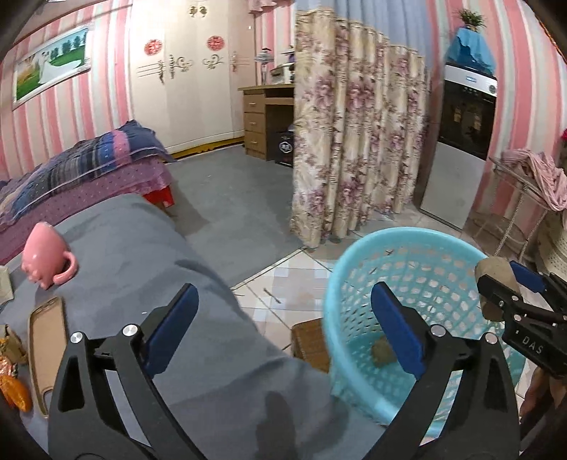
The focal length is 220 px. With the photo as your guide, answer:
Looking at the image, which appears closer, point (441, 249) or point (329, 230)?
point (441, 249)

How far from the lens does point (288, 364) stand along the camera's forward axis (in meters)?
0.144

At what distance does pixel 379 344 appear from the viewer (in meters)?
0.313

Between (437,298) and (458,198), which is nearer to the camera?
(437,298)

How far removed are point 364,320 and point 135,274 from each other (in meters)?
0.334

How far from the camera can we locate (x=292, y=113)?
73.64 inches

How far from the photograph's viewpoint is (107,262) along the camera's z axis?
0.680 feet

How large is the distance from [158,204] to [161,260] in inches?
40.39

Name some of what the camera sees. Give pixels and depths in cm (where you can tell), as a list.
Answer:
- blue basket (408, 235): 25.2 cm
- pink mug (43, 255)
- gray blanket (160, 255): 22.4 cm

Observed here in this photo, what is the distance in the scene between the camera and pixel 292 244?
40.28 inches

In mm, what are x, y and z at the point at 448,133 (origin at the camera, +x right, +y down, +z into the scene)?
(971, -537, 927)

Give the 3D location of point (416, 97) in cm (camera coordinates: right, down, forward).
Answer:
(64.8, -61.8, 78.2)

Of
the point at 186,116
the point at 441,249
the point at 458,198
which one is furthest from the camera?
the point at 186,116

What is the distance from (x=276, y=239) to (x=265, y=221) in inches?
6.84

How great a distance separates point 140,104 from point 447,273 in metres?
2.603

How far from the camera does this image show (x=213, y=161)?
6.901 feet

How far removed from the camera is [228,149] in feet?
7.995

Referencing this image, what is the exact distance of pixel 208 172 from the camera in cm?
184.2
